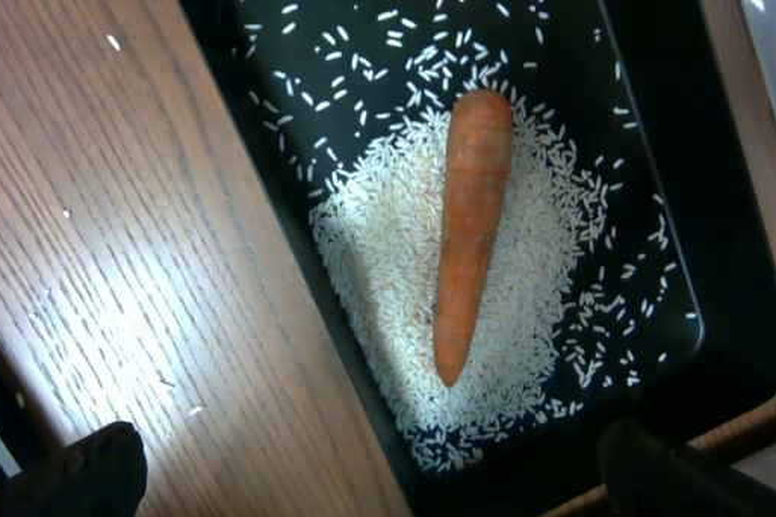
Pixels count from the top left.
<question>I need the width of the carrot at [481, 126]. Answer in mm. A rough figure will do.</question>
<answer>22 millimeters</answer>
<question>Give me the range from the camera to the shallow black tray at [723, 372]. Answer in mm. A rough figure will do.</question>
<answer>242 millimeters</answer>
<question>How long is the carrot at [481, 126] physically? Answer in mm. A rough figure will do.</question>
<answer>120 millimeters</answer>
